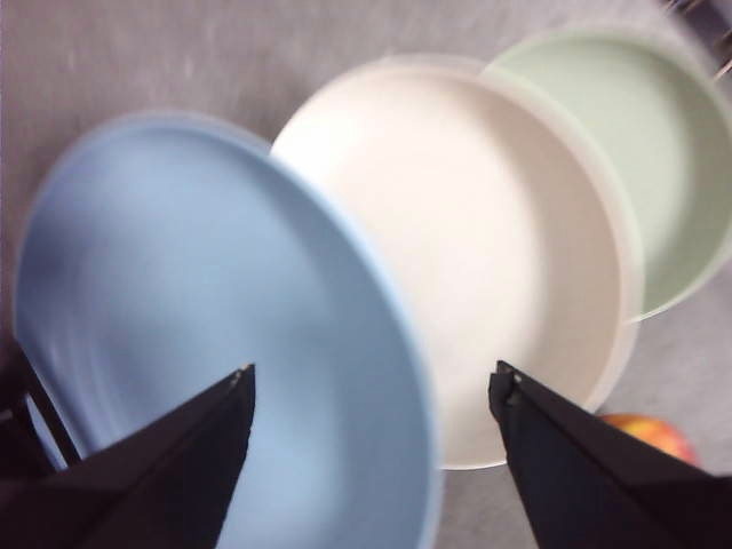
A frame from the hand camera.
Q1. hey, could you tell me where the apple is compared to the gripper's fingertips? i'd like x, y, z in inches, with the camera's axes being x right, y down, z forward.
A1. (7.0, 2.9, 8.2)

